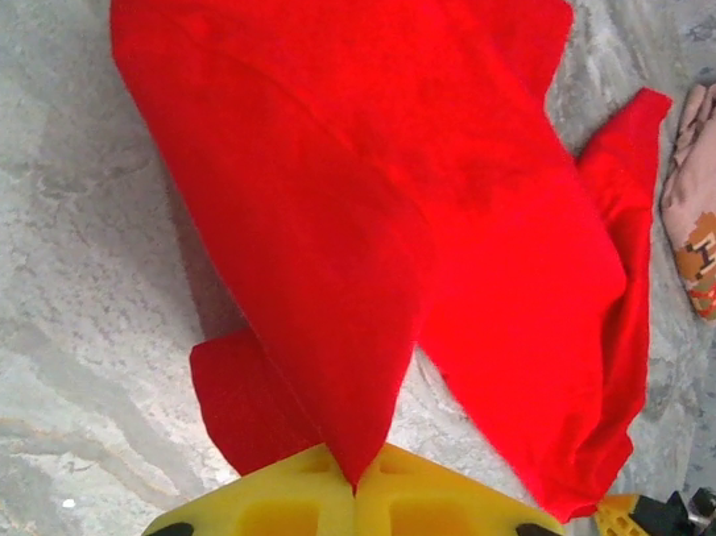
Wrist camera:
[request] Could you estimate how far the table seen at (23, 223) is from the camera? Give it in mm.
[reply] 176 mm.
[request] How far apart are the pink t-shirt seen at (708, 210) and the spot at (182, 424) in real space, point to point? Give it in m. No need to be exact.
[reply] About 0.64 m apart.
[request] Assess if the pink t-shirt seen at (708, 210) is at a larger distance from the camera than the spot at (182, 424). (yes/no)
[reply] yes
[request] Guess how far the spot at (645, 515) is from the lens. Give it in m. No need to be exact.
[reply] Approximately 0.47 m.
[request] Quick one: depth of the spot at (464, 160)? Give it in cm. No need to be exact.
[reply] The spot at (464, 160) sits about 29 cm away.
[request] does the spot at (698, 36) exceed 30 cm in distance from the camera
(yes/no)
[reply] yes
